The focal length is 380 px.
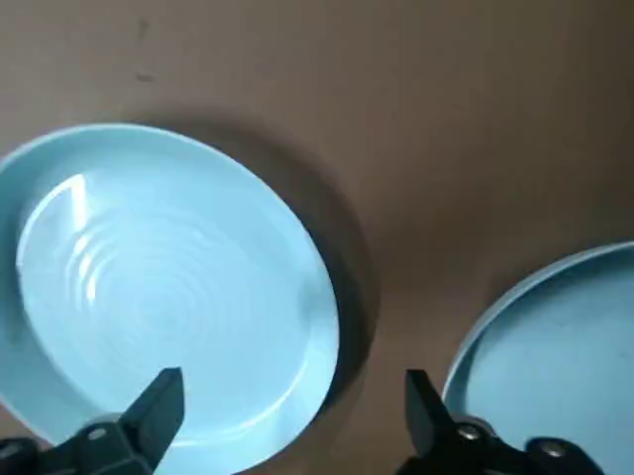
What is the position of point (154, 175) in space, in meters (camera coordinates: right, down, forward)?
(-0.077, -0.030, 0.179)

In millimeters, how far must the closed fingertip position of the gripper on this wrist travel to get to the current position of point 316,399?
44

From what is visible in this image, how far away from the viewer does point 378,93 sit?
0.164 meters

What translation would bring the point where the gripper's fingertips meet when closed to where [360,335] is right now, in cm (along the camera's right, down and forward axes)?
(3.0, -0.5, 4.0)

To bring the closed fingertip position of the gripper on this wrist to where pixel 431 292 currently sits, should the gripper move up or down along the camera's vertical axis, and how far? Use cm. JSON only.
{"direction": "up", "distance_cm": 2.9}

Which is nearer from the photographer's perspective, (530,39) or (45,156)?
(530,39)

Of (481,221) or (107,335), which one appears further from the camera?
(107,335)

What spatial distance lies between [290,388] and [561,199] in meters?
0.161

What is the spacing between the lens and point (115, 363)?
209 millimetres

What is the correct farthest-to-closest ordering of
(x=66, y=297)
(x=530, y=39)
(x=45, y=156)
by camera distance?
(x=66, y=297) → (x=45, y=156) → (x=530, y=39)

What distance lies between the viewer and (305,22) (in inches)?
6.24

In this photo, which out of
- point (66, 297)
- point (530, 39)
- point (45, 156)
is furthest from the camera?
point (66, 297)

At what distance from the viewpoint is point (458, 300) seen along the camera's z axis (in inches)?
7.35

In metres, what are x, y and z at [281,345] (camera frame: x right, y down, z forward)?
(-0.019, 0.055, 0.198)

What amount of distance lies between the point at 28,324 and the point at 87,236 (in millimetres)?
65

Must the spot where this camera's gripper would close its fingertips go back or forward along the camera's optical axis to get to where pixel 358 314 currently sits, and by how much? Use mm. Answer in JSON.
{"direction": "forward", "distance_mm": 37}

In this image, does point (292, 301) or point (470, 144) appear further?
point (292, 301)

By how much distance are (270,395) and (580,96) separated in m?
0.203

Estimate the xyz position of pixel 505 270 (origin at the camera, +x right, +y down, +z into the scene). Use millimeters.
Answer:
(89, 15, 181)

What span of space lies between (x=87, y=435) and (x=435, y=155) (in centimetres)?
15.7

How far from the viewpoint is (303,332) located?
195 millimetres

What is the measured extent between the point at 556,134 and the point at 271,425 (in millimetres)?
197

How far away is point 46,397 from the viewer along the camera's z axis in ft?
0.689

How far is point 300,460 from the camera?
8.68 inches

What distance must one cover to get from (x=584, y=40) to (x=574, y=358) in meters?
0.146

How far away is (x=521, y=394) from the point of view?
0.648 ft

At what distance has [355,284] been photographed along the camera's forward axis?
0.188 meters
